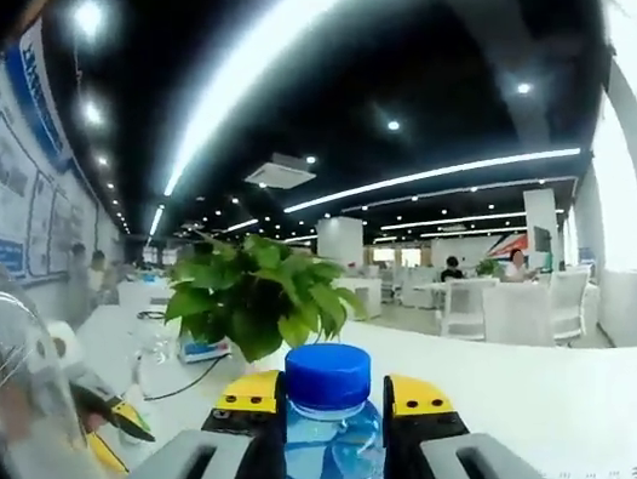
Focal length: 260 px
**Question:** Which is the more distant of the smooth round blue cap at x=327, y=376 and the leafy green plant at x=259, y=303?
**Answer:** The leafy green plant lies farther out.

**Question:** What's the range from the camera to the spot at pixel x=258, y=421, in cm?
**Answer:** The spot at pixel x=258, y=421 sits about 6.6 cm away.

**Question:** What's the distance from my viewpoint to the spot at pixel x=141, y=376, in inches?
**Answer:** 15.5 in or so.

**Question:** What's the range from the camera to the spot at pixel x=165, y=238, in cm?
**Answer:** I'd say 505.4 cm.

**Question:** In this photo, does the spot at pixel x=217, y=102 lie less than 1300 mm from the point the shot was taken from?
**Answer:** no

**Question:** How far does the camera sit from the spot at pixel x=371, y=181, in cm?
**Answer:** Somewhere near 433.9 cm.

